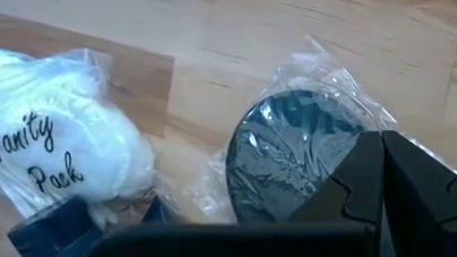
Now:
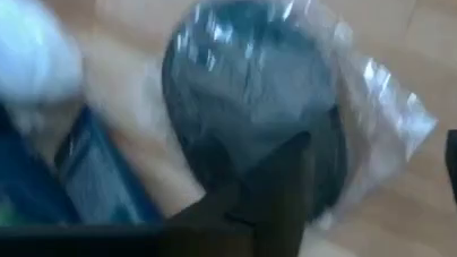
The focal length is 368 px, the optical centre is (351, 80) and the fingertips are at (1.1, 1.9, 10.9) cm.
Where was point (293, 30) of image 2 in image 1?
[343, 115]
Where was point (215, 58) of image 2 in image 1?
[277, 149]
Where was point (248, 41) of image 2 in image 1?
[303, 128]
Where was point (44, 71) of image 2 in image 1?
[124, 171]
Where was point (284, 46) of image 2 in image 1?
[337, 130]
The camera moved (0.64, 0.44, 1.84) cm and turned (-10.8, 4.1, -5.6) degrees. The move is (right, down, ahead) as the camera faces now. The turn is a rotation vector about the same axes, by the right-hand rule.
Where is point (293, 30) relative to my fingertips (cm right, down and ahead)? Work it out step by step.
Same point in image 1: (343, 115)
Lens distortion: small
Corrected for the turn = (343, 115) rotated by (10.8, -4.1, 5.6) degrees = (317, 43)
Disparity in x = 317 - 293 = 24 px
Pixels from centre = 317 - 351 = -34 px
Depth = (focal length * move right - pixels from centre * move ahead) / disparity = (368 * 0.64 - (-34) * 1.84) / 24 = (235.52 - (-62.56)) / 24 = 298.08 / 24 = 12.4 cm
Right of the camera = (x - centre x) * depth / focal length = (293 - 351) * 12.4 / 368 = -2.0 cm
Down from the camera = (y - centre y) * depth / focal length = (30 - 80) * 12.4 / 368 = -1.7 cm
From the fingertips = (right, down, depth) - fingertips = (-2.0, -1.7, 12.4) - (1.1, 1.9, 10.9) = (-3.1, -3.6, 1.5) cm
Would closing now pinch that exact spot? no
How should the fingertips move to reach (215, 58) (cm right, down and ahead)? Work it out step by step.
Same point in image 1: (277, 149)
Lens distortion: small
Corrected for the turn = (277, 149) rotated by (10.8, -4.1, 5.6) degrees = (247, 71)
Disparity in x = 247 - 215 = 32 px
Pixels from centre = 247 - 351 = -104 px
Depth = (focal length * move right - pixels from centre * move ahead) / disparity = (368 * 0.64 - (-104) * 1.84) / 32 = (235.52 - (-191.36)) / 32 = 426.88 / 32 = 13.3 cm
Right of the camera = (x - centre x) * depth / focal length = (215 - 351) * 13.3 / 368 = -4.9 cm
Down from the camera = (y - centre y) * depth / focal length = (58 - 80) * 13.3 / 368 = -0.8 cm
From the fingertips = (right, down, depth) - fingertips = (-4.9, -0.8, 13.3) - (1.1, 1.9, 10.9) = (-6.0, -2.7, 2.4) cm
Would closing now pinch that exact spot? no
